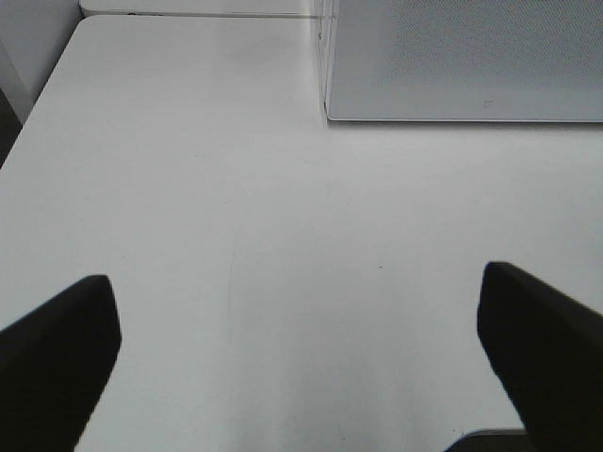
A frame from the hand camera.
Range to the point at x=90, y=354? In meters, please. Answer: 0.107m or so.
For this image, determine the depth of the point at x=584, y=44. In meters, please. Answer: It's about 0.459m away.
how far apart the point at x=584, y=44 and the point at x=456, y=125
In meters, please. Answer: I get 0.143m.
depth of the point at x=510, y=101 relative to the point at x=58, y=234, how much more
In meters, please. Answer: 0.083m more distance.
